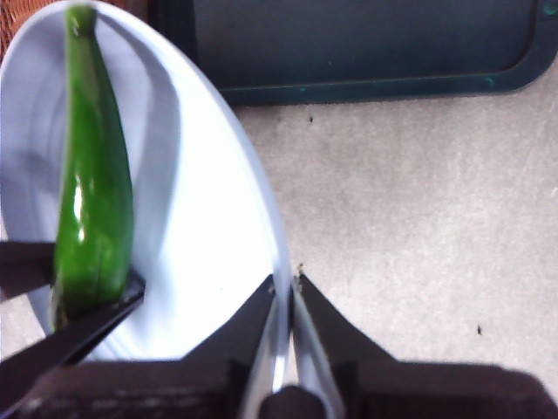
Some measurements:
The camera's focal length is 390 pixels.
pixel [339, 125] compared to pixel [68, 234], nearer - Pixel [68, 234]
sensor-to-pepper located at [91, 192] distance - 0.147 m
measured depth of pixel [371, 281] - 0.256 m
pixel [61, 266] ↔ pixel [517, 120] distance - 0.234 m
